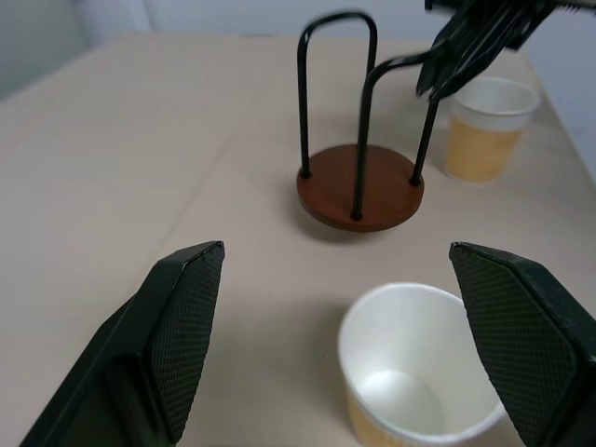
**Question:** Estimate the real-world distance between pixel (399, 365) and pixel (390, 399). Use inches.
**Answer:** Close to 0.8 in.

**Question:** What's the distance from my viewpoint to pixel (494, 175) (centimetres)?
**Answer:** Pixel (494, 175) sits about 35.9 cm away.

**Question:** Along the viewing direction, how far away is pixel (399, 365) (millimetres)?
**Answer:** 229 mm from the camera.

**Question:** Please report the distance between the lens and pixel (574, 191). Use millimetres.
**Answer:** It's 351 mm away.

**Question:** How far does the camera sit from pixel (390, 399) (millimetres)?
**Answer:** Pixel (390, 399) sits about 226 mm away.

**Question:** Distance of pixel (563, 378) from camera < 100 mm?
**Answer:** Yes

